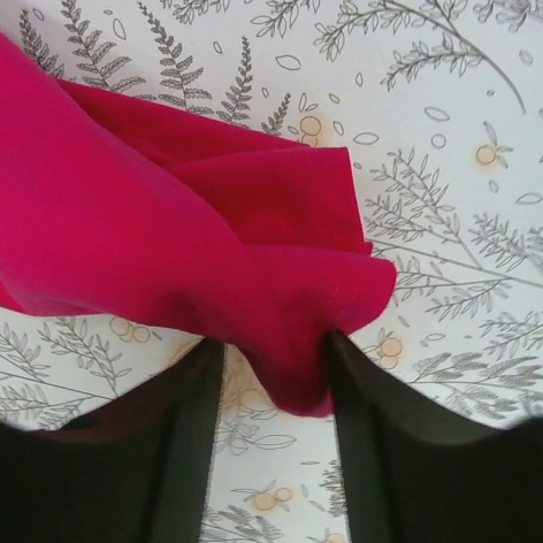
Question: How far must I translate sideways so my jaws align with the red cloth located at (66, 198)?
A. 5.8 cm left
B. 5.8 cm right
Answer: A

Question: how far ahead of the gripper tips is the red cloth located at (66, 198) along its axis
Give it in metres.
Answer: 0.017 m.

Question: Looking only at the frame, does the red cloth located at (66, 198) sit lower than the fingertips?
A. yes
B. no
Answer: B

